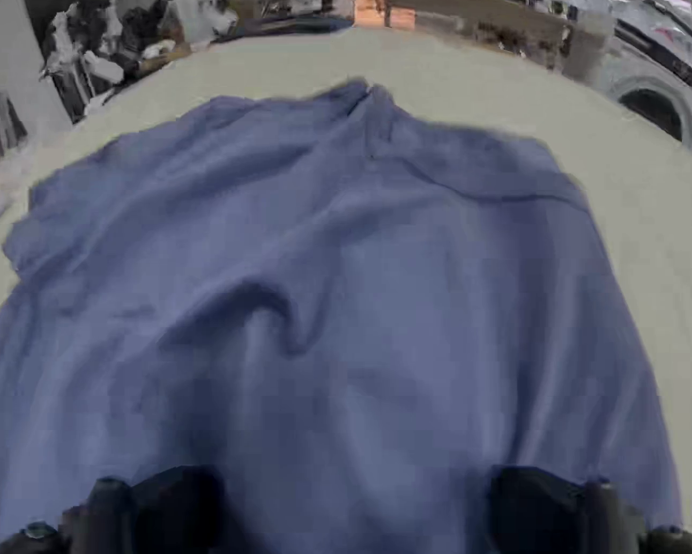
[request] How do the spot at x=536, y=100 and the spot at x=361, y=273 compare, which is closer to the camera?
[reply] The spot at x=361, y=273.
[request] How far is it from the spot at x=153, y=274 over to the spot at x=536, y=100, in inches? Roughly is fine.
[reply] 16 in.
[request] Find the depth of the spot at x=118, y=374. (in inches) Roughly is fine.
[reply] 6 in.
[request] In the actual world, the spot at x=361, y=273 is how far from the spot at x=426, y=461, in inches? Roughly is fine.
[reply] 4 in.
[request] The spot at x=118, y=374 to the spot at x=556, y=451, how far, in inches? Roughly is fine.
[reply] 10 in.
[request] Depth reading at the spot at x=426, y=461, in inches? Roughly is fine.
[reply] 5 in.
[request] Of the spot at x=556, y=451 and the spot at x=153, y=274, which has the smaller depth?
[reply] The spot at x=556, y=451.
